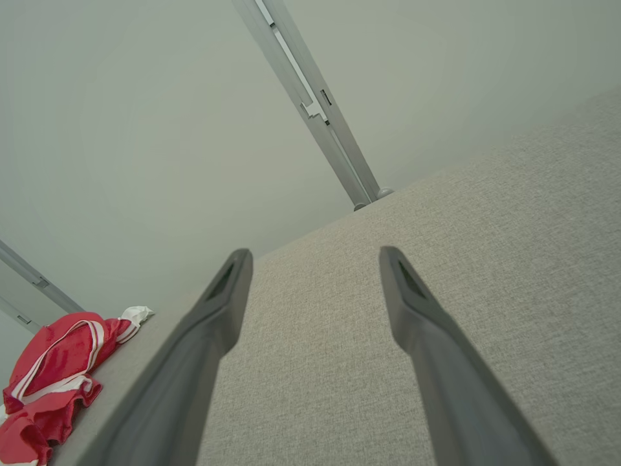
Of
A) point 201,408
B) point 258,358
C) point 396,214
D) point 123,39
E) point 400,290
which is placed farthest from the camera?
point 123,39

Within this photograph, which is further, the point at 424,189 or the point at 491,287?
the point at 424,189

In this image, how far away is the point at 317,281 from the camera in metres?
0.362

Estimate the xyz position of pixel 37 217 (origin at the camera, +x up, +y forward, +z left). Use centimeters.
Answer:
(4.4, 86.2, 76.7)

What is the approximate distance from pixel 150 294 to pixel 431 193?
905 millimetres

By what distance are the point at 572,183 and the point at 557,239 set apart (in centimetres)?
7.5

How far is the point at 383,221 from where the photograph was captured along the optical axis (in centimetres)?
39.6

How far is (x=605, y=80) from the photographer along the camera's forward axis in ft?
1.939

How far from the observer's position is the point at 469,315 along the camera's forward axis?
0.231 meters

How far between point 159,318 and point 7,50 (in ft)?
2.198

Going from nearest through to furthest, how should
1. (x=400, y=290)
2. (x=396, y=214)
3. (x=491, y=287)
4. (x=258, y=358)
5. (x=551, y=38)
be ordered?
(x=400, y=290)
(x=491, y=287)
(x=258, y=358)
(x=396, y=214)
(x=551, y=38)

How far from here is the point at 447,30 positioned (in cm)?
57.7

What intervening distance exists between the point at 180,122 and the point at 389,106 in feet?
1.484

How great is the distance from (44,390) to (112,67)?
0.618m

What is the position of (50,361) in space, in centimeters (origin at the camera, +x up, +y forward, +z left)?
(-20.9, 49.7, 42.0)

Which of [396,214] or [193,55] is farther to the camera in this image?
[193,55]

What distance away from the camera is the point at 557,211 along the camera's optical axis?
263mm

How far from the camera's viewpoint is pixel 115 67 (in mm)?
646

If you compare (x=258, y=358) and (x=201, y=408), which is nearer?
(x=201, y=408)

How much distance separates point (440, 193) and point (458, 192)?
26 mm

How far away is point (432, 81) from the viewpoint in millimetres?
624

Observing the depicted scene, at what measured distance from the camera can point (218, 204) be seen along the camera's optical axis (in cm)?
79.9

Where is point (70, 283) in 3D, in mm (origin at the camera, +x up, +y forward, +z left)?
(-162, 986, 762)
